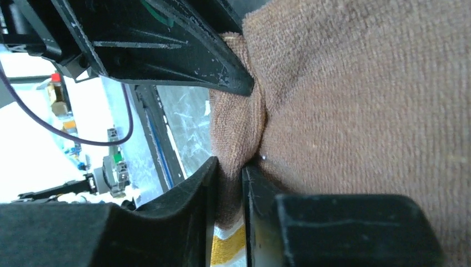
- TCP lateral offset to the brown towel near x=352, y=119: right 5 centimeters
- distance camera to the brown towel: 8 centimeters
